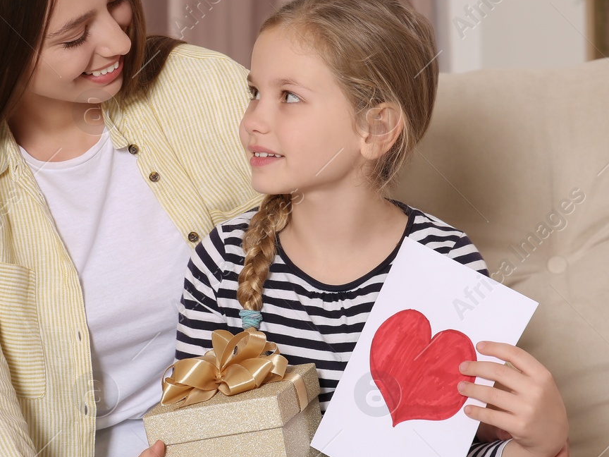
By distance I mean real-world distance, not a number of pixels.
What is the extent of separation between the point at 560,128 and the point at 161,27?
1651 mm

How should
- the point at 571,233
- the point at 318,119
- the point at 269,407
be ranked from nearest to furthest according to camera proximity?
the point at 269,407 → the point at 318,119 → the point at 571,233

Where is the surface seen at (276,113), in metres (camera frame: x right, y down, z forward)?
(-0.03, -0.13, 1.06)

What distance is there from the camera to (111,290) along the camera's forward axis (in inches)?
45.7

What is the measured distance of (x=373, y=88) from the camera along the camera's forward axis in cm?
107

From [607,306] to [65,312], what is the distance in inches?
29.8

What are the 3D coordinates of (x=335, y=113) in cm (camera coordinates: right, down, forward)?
(3, -13, 106)

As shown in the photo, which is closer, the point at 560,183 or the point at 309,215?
the point at 309,215

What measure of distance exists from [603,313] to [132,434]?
0.68m

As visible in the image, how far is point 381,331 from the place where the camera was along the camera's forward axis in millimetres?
998

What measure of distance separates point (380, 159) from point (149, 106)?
335mm

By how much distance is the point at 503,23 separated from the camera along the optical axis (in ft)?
10.5

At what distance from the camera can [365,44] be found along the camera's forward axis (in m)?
1.07

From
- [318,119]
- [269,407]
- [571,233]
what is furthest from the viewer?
[571,233]

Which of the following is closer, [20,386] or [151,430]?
[151,430]

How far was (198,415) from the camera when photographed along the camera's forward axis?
0.91 metres

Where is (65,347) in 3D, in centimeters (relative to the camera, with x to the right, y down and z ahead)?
(-29, 14, 112)

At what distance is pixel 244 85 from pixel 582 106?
524 millimetres

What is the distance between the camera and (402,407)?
98 centimetres

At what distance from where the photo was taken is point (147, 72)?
1266 millimetres

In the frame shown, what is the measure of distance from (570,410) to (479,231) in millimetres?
287

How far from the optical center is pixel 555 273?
1404mm

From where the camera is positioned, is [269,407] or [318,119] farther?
[318,119]
